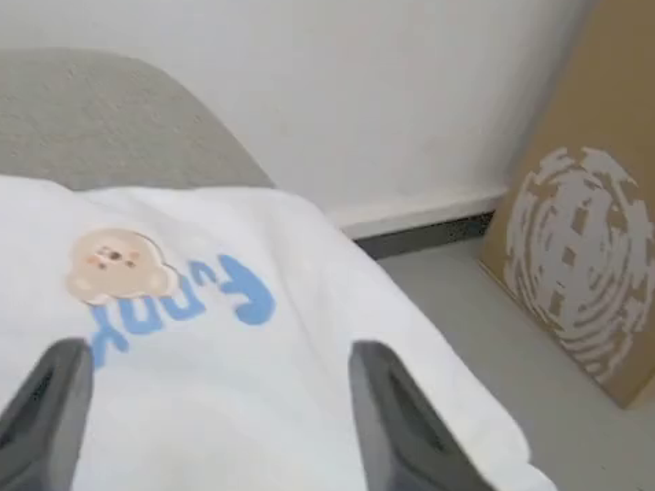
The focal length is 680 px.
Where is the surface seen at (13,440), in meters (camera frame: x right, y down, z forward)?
(-0.040, 0.025, 0.081)

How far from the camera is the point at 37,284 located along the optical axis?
0.15 metres

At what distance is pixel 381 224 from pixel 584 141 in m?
0.22

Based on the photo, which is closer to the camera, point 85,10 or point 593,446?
point 85,10

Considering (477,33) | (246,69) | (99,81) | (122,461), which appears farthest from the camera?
(477,33)

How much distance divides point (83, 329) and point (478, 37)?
0.62 metres

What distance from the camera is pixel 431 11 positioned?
63.9cm

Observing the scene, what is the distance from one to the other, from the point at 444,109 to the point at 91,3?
0.38 m

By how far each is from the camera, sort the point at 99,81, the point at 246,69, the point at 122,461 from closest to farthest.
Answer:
the point at 122,461
the point at 99,81
the point at 246,69

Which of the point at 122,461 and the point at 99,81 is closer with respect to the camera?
the point at 122,461

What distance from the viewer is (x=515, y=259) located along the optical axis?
787mm

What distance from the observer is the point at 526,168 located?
0.75m

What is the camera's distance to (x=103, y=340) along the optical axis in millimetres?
149

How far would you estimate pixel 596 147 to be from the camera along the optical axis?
67.6 centimetres

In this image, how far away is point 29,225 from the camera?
15.4 centimetres

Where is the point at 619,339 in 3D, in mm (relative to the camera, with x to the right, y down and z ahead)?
(274, 91, 686)

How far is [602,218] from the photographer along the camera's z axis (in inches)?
26.87

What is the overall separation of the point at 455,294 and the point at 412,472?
72.3 centimetres

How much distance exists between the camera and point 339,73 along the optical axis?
0.63 meters

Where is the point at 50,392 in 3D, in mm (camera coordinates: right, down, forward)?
(-39, 21, 90)

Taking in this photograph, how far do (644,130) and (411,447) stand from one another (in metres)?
0.62

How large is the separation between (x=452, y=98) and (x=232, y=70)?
0.26m

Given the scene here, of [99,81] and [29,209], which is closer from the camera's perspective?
[29,209]
